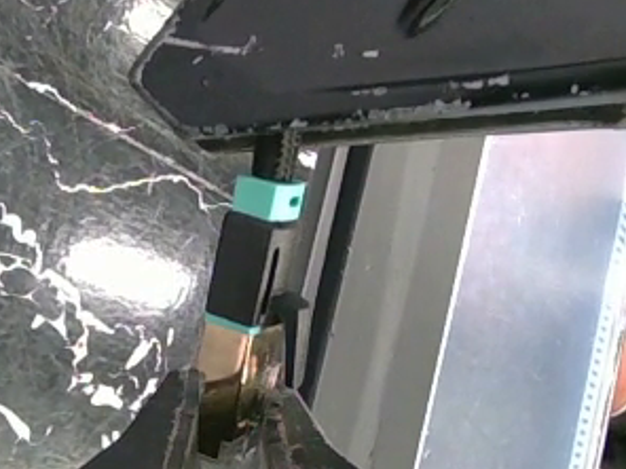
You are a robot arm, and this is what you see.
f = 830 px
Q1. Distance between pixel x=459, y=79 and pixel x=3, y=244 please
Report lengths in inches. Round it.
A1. Approximately 7 inches

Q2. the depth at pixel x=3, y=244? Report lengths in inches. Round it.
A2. Approximately 9 inches

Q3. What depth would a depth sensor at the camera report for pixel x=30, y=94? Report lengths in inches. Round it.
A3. Approximately 10 inches

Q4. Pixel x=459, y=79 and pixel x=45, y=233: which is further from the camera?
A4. Pixel x=45, y=233

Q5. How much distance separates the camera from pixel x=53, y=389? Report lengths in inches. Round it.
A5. Approximately 10 inches

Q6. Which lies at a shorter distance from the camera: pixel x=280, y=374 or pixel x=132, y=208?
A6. Pixel x=280, y=374

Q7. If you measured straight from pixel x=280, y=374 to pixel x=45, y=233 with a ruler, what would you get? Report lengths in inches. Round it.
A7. Approximately 6 inches

